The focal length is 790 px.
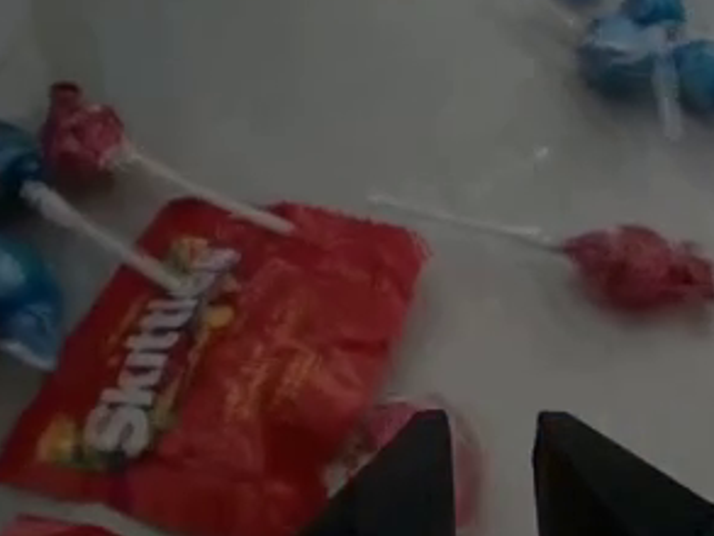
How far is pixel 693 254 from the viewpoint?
196mm

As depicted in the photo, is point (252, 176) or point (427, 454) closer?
point (427, 454)

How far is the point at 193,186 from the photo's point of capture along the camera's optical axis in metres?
0.217

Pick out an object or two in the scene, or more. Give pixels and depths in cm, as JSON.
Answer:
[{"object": "flat red packet", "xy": [220, 366], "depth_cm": 16.9}]

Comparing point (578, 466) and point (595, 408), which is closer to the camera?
point (578, 466)

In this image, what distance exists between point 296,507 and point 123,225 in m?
0.092

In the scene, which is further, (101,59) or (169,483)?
(101,59)

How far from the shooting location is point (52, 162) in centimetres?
20.8

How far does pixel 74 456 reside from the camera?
0.166 meters

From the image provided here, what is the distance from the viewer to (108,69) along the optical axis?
0.247 metres

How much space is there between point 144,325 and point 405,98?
10.7cm

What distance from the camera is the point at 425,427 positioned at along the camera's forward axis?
0.098m

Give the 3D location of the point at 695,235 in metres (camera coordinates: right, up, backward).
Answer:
(0.093, 0.009, -0.210)

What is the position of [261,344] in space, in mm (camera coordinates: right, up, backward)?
(-20, -17, -172)

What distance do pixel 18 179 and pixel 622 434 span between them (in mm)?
160

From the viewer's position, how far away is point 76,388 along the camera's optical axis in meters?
0.175

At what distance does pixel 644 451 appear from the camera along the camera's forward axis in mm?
172

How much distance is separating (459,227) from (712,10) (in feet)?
0.461
